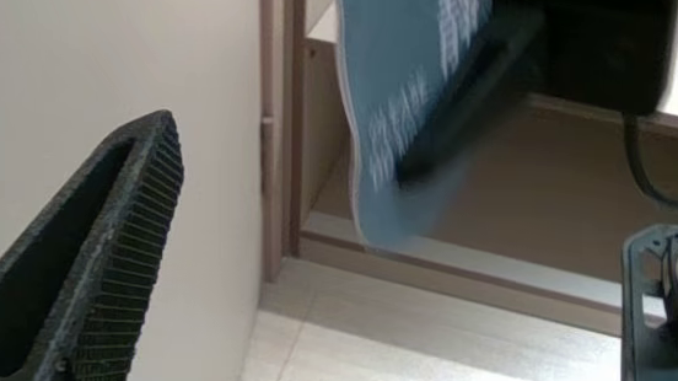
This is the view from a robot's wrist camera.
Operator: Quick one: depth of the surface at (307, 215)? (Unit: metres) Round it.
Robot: 1.29 m.
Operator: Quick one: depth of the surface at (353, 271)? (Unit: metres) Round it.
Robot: 1.30 m.
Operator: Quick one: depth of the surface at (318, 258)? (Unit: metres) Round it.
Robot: 1.31 m.
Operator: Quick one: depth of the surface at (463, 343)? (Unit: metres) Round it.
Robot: 1.21 m.
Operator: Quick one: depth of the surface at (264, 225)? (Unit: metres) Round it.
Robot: 1.21 m.
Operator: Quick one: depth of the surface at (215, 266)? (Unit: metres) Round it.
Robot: 1.00 m.
